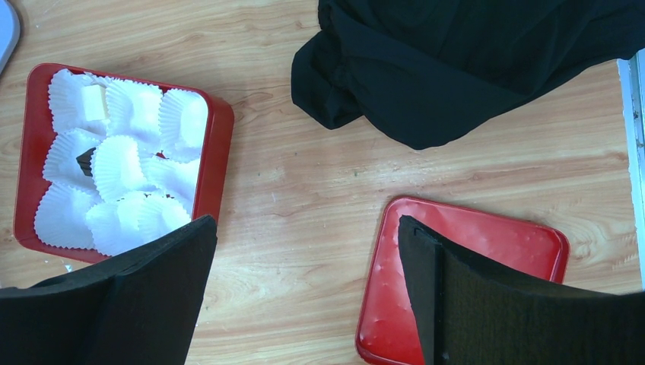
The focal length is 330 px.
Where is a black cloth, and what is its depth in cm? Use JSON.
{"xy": [428, 65], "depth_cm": 25.6}
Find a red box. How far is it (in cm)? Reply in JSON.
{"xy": [39, 134], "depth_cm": 32.6}
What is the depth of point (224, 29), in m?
0.344
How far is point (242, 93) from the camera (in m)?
0.349
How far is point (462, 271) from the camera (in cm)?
8.4
